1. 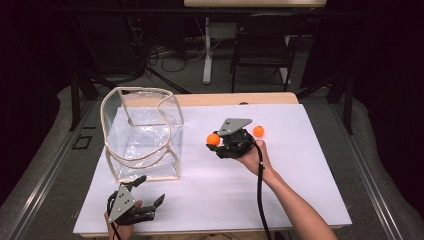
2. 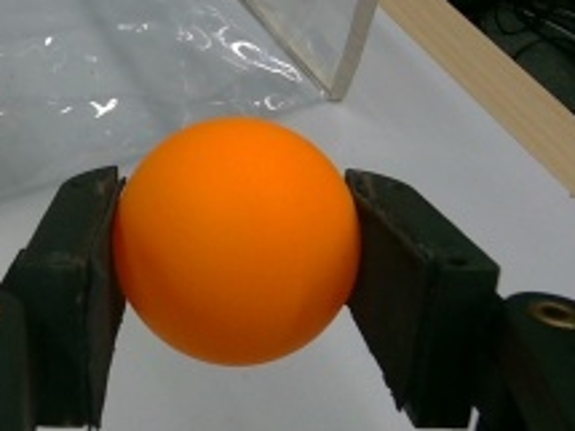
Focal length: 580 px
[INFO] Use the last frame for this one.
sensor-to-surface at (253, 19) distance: 37.7 cm
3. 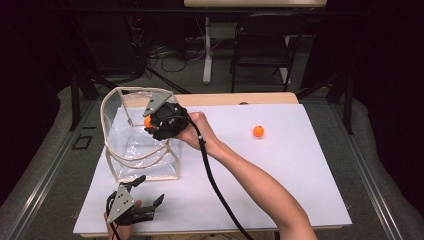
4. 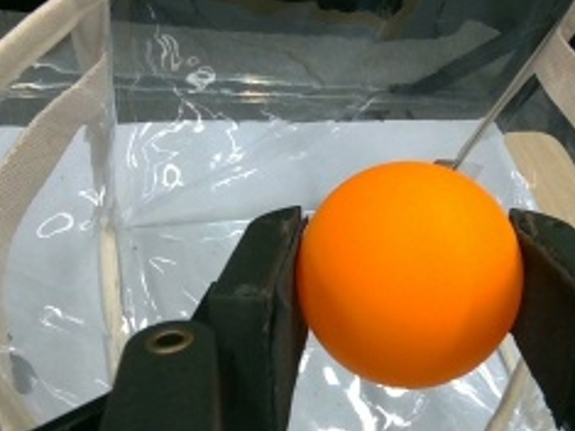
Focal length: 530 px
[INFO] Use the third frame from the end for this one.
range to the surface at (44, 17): 32.1 cm
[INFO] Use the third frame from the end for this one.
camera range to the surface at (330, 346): 26.3 cm
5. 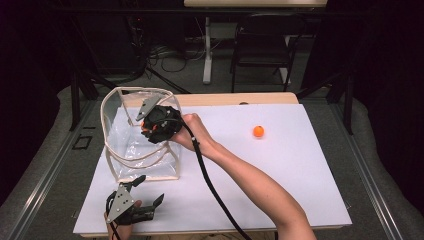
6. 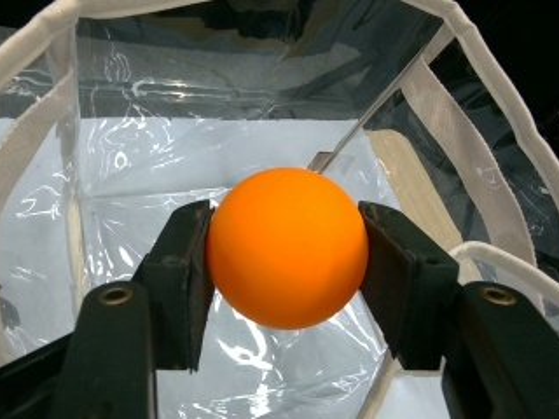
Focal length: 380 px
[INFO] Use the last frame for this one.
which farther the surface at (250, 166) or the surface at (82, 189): The surface at (250, 166)
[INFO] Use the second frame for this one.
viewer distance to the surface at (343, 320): 27.2 cm
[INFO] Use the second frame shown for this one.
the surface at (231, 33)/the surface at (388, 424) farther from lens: The surface at (231, 33)
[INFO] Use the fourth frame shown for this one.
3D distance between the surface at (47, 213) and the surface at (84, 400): 12.0 cm
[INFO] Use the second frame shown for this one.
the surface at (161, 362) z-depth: 23.4 cm
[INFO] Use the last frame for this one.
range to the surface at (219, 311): 30.7 cm
